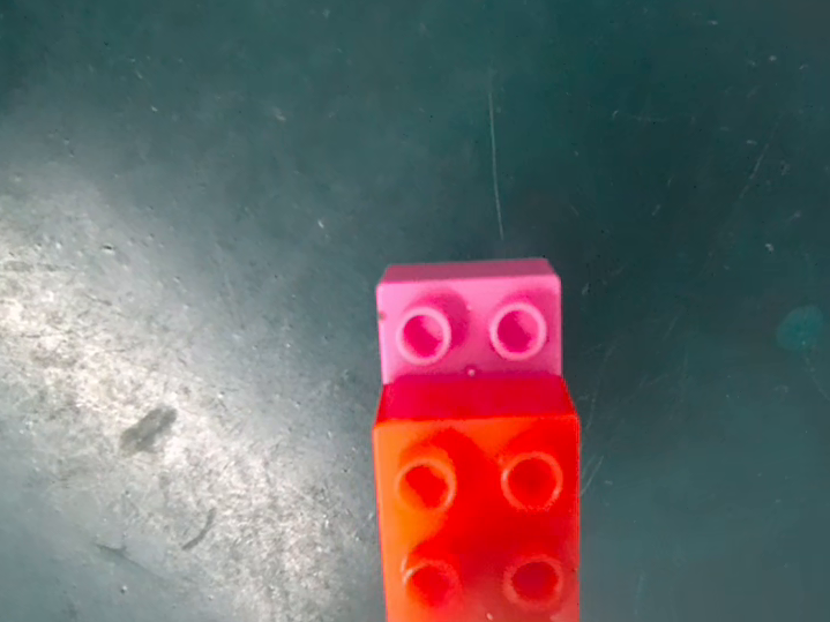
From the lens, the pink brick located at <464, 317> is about 13.5 centimetres away.
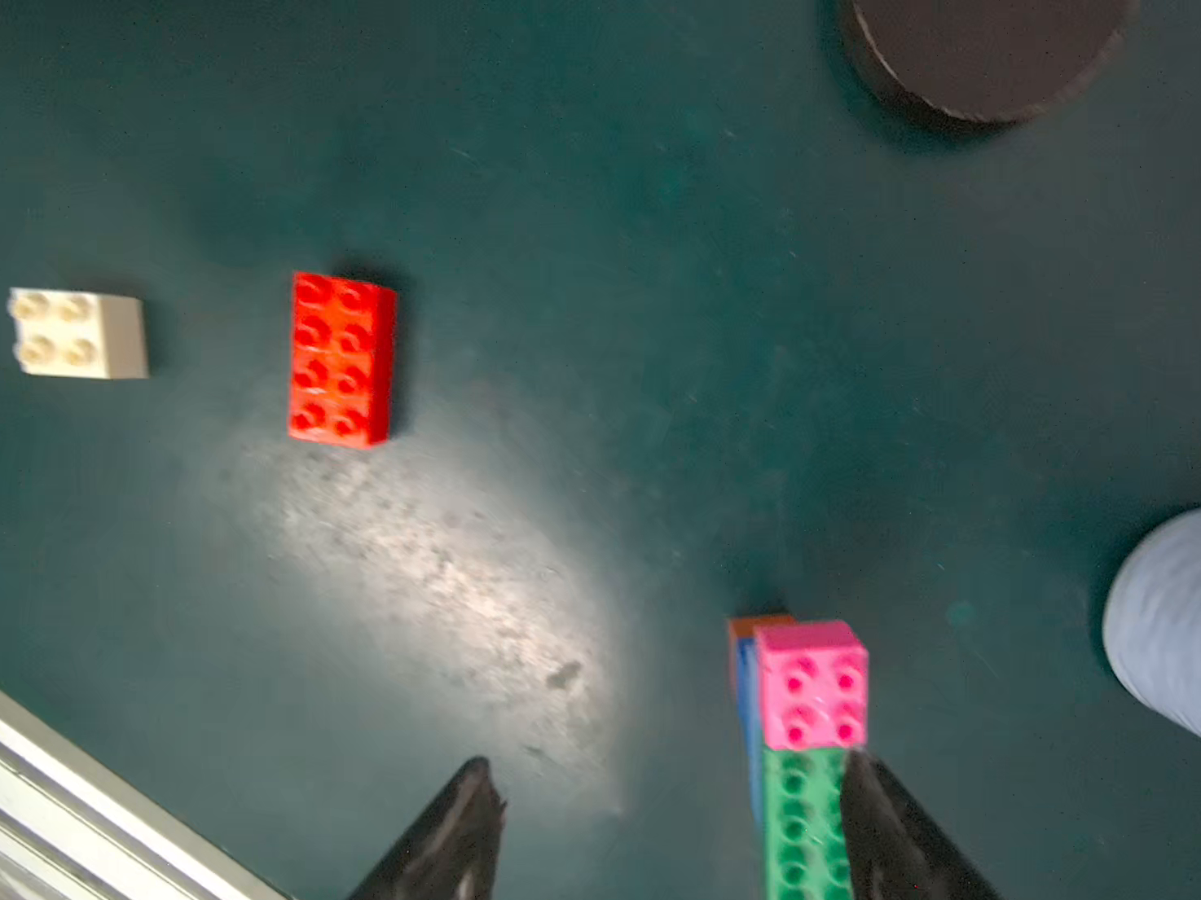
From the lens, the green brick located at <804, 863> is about 18.1 centimetres away.
